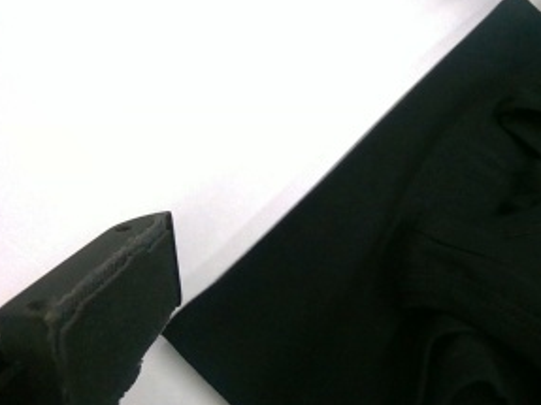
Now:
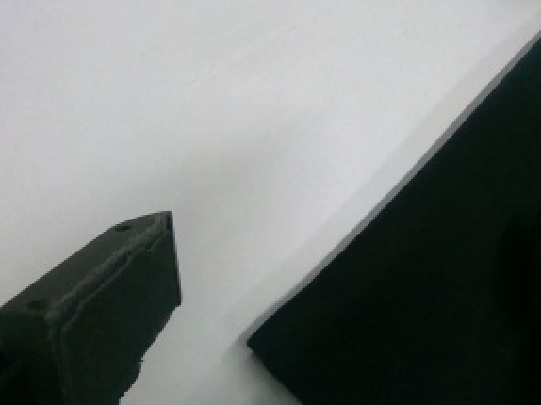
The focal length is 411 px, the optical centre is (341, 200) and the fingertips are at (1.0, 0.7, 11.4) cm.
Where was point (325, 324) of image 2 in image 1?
[227, 314]
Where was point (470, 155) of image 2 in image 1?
[374, 161]
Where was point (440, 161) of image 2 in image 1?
[346, 167]
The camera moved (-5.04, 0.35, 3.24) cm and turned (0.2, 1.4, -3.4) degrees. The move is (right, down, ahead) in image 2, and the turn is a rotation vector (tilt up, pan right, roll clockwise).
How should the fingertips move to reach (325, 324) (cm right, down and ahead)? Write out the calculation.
In image 1: (227, 314)
Lens distortion: small
With the camera's turn undone = (227, 314) rotated by (-0.2, -1.4, 3.4) degrees = (209, 309)
Disparity in x = 209 - 325 = -116 px
Pixels from centre = 209 - 341 = -132 px
Depth = (focal length * move right - pixels from centre * move ahead) / disparity = (411 * (-5.04) - (-132) * 3.24) / (-116) = (-2071.44 - (-427.68)) / (-116) = -1643.76 / (-116) = 14.2 cm
Right of the camera = (x - centre x) * depth / focal length = (325 - 341) * 14.2 / 411 = -0.6 cm
Down from the camera = (y - centre y) * depth / focal length = (324 - 200) * 14.2 / 411 = 4.3 cm
From the fingertips = (right, down, depth) - fingertips = (-0.6, 4.3, 14.2) - (1.0, 0.7, 11.4) = (-1.6, 3.6, 2.8) cm
Between the fingers? no
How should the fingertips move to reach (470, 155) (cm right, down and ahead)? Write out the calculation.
In image 1: (374, 161)
Lens distortion: small
With the camera's turn undone = (374, 161) rotated by (-0.2, -1.4, 3.4) degrees = (366, 164)
Disparity in x = 366 - 470 = -104 px
Pixels from centre = 366 - 341 = 25 px
Depth = (focal length * move right - pixels from centre * move ahead) / disparity = (411 * (-5.04) - 25 * 3.24) / (-104) = (-2071.44 - 81) / (-104) = -2152.44 / (-104) = 20.7 cm
Right of the camera = (x - centre x) * depth / focal length = (470 - 341) * 20.7 / 411 = 6.5 cm
Down from the camera = (y - centre y) * depth / focal length = (155 - 200) * 20.7 / 411 = -2.3 cm
From the fingertips = (right, down, depth) - fingertips = (6.5, -2.3, 20.7) - (1.0, 0.7, 11.4) = (5.5, -3.0, 9.3) cm
Between the fingers? no
